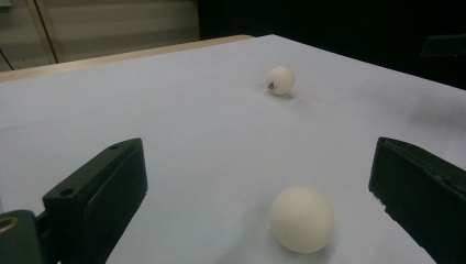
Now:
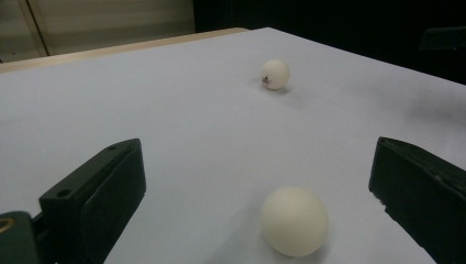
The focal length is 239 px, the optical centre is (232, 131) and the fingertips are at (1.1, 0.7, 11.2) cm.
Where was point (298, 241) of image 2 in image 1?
[306, 238]
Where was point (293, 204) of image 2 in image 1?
[301, 203]
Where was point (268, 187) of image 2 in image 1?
[275, 188]
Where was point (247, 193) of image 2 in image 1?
[255, 193]
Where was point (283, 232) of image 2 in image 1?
[291, 230]
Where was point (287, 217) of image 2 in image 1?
[295, 216]
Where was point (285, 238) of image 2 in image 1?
[293, 235]
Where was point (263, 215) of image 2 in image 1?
[271, 214]
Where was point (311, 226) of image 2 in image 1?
[318, 223]
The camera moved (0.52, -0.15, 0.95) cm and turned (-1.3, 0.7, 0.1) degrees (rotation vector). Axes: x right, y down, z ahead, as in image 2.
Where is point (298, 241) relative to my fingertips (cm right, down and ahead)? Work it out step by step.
In image 1: (306, 238)
Lens distortion: small
Without the rotation = (306, 238) rotated by (1.3, -0.7, -0.1) degrees = (302, 231)
Parallax in y = 231 - 241 = -10 px
Pixels from centre = 231 - 131 = 100 px
Depth = (focal length × move down - pixels from centre × move ahead) / parallax = (239 × (-0.15) - 100 × 0.95) / (-10) = (-35.85 - 95) / (-10) = -130.85 / (-10) = 13.1 cm
Right of the camera = (x - centre x) × depth / focal length = (298 - 232) × 13.1 / 239 = 3.6 cm
Down from the camera = (y - centre y) × depth / focal length = (241 - 131) × 13.1 / 239 = 6.0 cm
Offset = (right, down, depth) - fingertips = (3.6, 6.0, 13.1) - (1.1, 0.7, 11.2) = (2.5, 5.3, 1.9) cm
Would the fingertips close on that exact spot? no
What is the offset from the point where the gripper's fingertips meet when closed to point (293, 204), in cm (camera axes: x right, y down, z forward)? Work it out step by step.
In image 1: (301, 203)
Lens distortion: small
Without the rotation = (301, 203) rotated by (1.3, -0.7, -0.1) degrees = (298, 197)
Parallax in y = 197 - 204 = -7 px, too small to triangulate
Depth by eye ≈ 13.3 cm
Right of the camera = (x - centre x) × depth / focal length = (293 - 232) × 13.3 / 239 = 3.4 cm
Down from the camera = (y - centre y) × depth / focal length = (204 - 131) × 13.3 / 239 = 4.1 cm
Offset = (right, down, depth) - fingertips = (3.4, 4.1, 13.3) - (1.1, 0.7, 11.2) = (2.3, 3.4, 2.1) cm
Would the fingertips close on that exact spot? no
